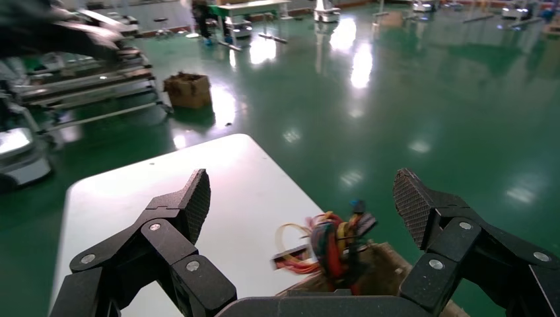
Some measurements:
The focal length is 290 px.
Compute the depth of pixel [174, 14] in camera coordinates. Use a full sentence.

Judging by eye, pixel [174, 14] is 5.63 m from the camera.

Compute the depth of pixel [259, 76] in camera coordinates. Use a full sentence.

Judging by eye, pixel [259, 76] is 3.42 m from the camera.

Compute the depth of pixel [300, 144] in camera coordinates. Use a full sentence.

Judging by eye, pixel [300, 144] is 2.15 m from the camera.

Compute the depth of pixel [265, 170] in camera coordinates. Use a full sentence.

Judging by eye, pixel [265, 170] is 0.84 m from the camera.

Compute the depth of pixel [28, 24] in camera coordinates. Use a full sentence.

Judging by eye, pixel [28, 24] is 0.23 m from the camera.

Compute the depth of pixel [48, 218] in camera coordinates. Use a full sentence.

Judging by eye, pixel [48, 218] is 1.63 m from the camera.

